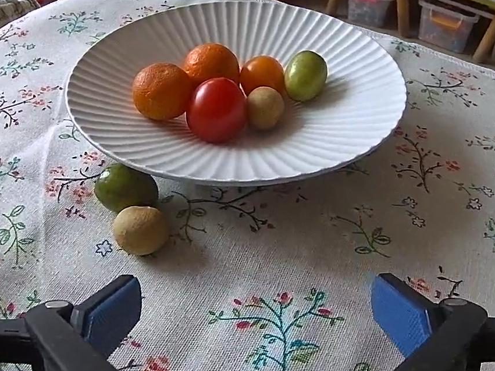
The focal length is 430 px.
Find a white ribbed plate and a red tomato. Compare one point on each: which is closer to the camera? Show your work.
White ribbed plate: at (352, 58), depth ~ 28.6 cm
Red tomato: at (217, 110), depth ~ 23.6 cm
Depths: 23.6 < 28.6
Closer to the camera: red tomato
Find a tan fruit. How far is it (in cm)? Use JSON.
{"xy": [141, 229], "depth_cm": 19.4}
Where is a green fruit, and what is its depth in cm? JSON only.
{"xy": [125, 187], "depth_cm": 20.8}
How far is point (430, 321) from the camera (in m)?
0.089
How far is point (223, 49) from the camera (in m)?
0.264
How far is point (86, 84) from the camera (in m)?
0.248
